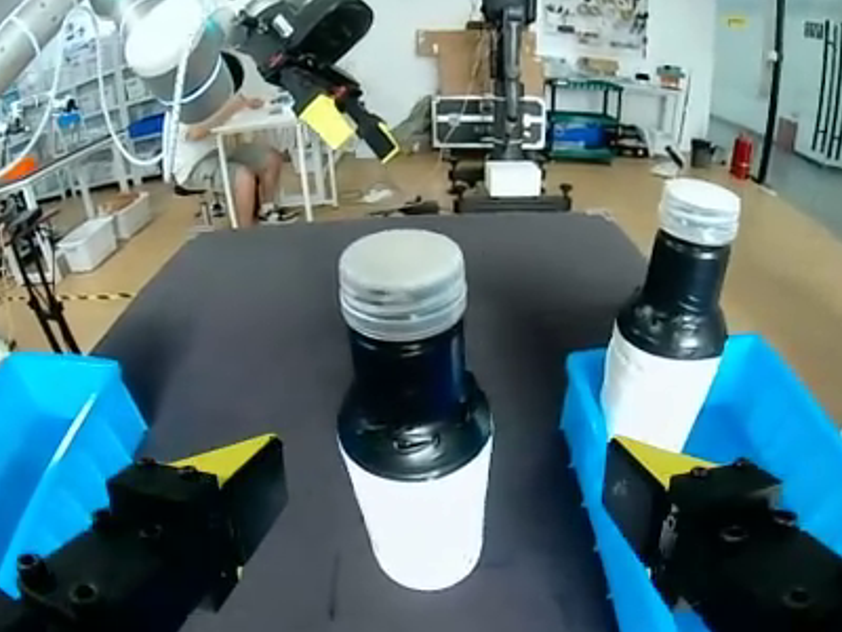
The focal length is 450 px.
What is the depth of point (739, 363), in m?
0.301
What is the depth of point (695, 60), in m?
3.779
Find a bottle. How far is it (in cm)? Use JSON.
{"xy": [415, 422], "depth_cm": 14.7}
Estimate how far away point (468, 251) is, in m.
0.577
